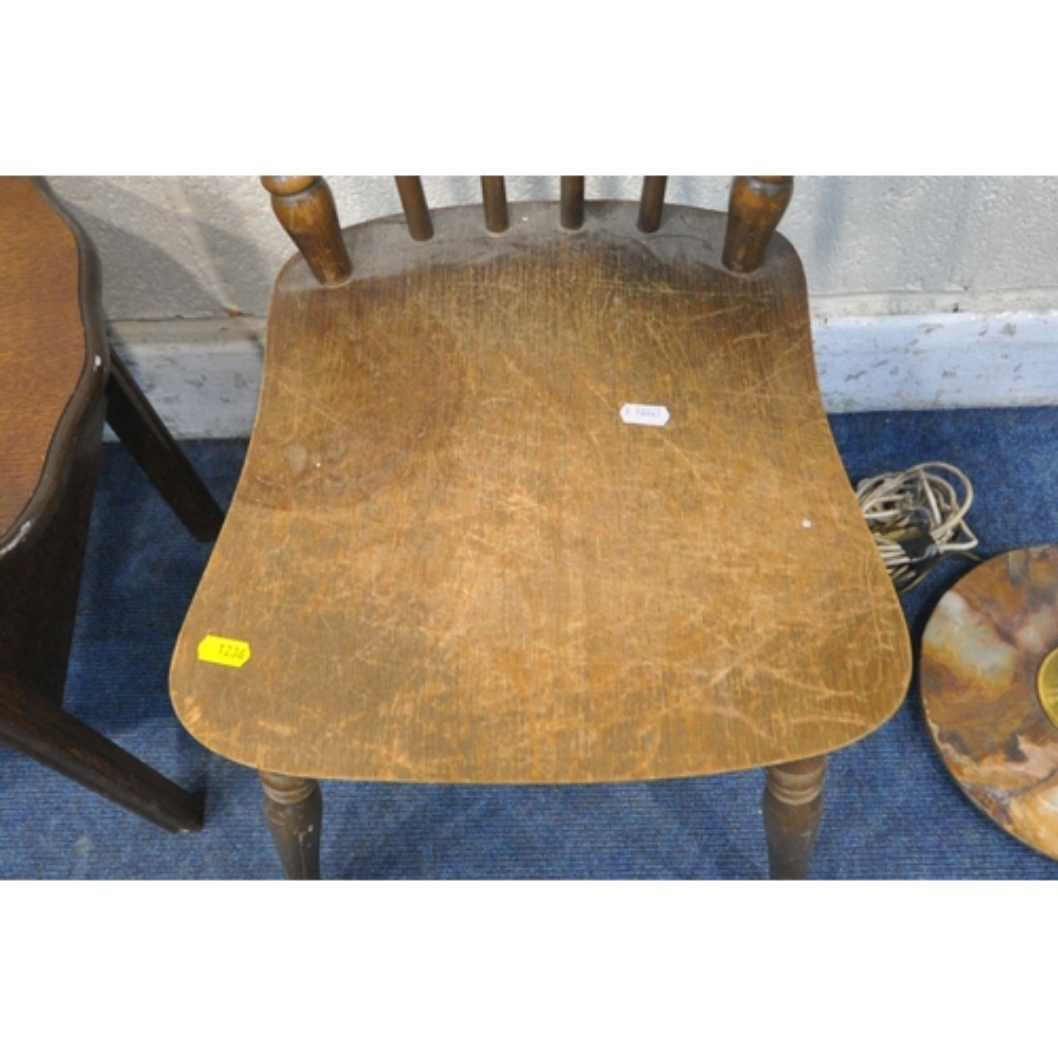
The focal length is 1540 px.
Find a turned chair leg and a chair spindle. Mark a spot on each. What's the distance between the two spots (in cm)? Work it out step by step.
Turned chair leg: at (792, 815), depth ~ 90.3 cm
Chair spindle: at (312, 225), depth ~ 92.3 cm
Difference in the image plane ~ 45.2 cm
Depth difference = 92.3 - 90.3 = 2.0 cm
Distance = sqrt(difference in the image plane**2 + depth difference**2) = sqrt(45.2**2 + 2.0**2) = 45.2 cm
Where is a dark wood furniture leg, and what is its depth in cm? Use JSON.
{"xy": [159, 453], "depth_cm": 115.6}
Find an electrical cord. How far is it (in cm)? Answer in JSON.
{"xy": [917, 519], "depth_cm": 123.7}
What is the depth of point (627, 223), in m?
0.980
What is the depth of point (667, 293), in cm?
95.5
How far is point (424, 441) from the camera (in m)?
0.912
